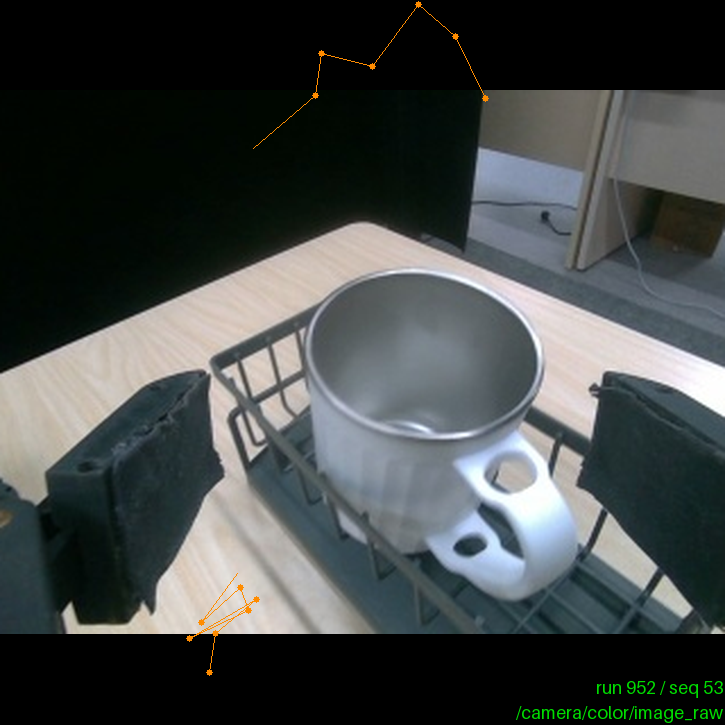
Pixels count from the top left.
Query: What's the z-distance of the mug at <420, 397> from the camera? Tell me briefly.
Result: The depth of the mug at <420, 397> is 0.245 m.
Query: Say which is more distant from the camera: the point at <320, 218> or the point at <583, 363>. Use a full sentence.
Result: Depth comparison of the point at <320, 218> and the point at <583, 363>: the farther is the point at <320, 218>.
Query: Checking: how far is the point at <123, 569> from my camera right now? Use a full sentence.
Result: Seen from the camera, the point at <123, 569> lies at a depth of 0.065 m.
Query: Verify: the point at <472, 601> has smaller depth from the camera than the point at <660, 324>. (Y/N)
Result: Y
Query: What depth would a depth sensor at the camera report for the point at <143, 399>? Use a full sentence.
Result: The point at <143, 399> appears at a camera distance of 0.081 m.
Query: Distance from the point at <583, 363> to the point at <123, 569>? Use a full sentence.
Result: The actual distance between the point at <123, 569> and the point at <583, 363> is close to 0.394 m.
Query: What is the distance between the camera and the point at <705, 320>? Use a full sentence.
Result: Looking through the camera, the point at <705, 320> is about 1.459 m away.
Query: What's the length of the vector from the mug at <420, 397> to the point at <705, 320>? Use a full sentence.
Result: The vector from the mug at <420, 397> to the point at <705, 320> has a length of 1.569 m.
